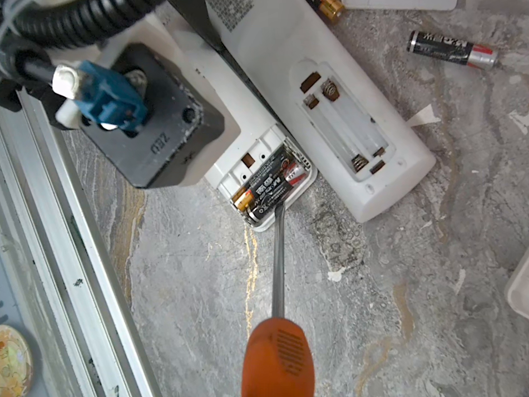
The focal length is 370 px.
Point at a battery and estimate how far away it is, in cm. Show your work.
Position in the image: (449, 49)
Edge pixels: (410, 40), (497, 60)
Apparent size = sqrt((497 - 410)^2 + (60 - 40)^2) = 89 px
Actual size ≈ 4.3 cm
Distance = focal length * actual size / apparent size = 370 * 4.3 / 89 = 17.9 cm
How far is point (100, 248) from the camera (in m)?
0.273
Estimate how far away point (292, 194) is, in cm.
22.2
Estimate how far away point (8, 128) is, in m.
0.294
